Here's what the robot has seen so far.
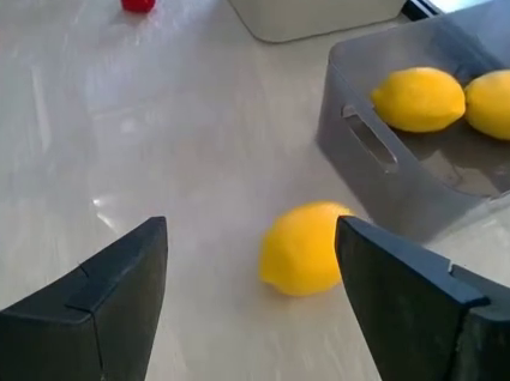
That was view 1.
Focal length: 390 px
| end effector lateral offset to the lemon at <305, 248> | 3.6 centimetres to the right |
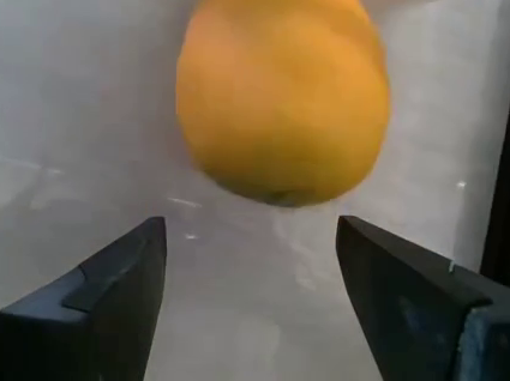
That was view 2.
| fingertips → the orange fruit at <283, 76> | 4.3 centimetres |
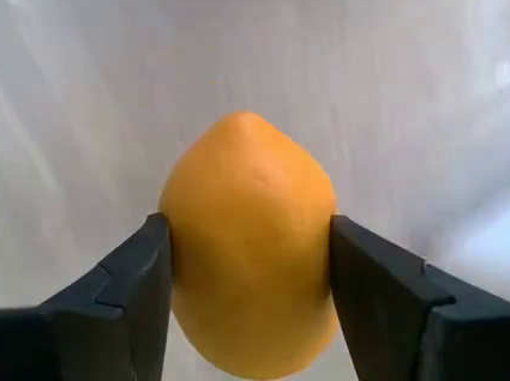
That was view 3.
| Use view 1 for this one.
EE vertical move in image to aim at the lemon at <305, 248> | Down |
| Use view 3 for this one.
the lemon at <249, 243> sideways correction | 0.4 centimetres to the left |
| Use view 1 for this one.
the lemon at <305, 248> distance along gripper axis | 9.0 centimetres |
